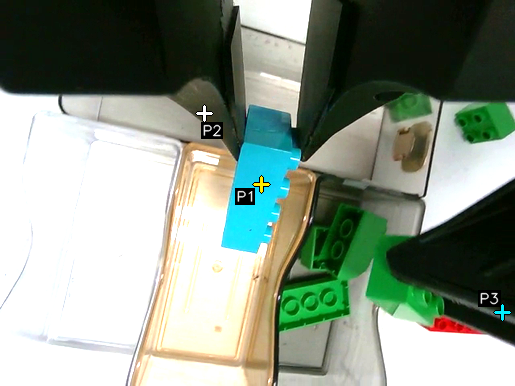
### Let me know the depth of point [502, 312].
3.9 inches.

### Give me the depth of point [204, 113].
3.5 inches.

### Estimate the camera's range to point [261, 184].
5.0 inches.

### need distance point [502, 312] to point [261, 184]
3.6 inches.

